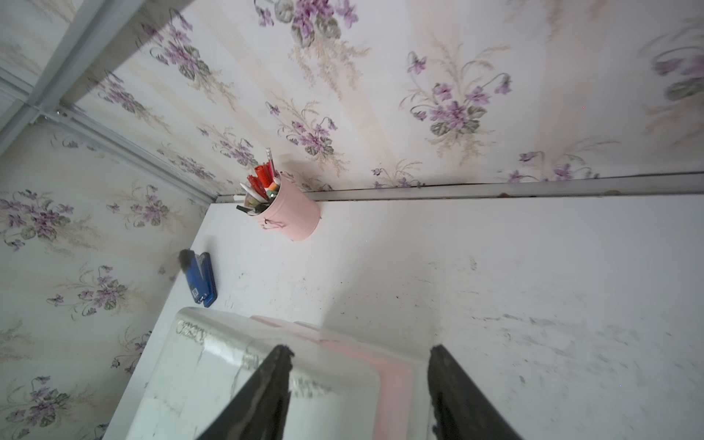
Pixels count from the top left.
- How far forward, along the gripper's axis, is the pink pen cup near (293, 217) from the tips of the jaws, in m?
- 0.353 metres in the pointing direction.
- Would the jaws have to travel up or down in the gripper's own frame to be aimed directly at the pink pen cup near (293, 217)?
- The gripper should go down.
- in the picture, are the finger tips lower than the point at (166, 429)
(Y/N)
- N.
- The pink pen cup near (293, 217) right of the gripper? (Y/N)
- N.
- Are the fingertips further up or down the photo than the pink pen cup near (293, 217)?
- The fingertips are further down in the photo.
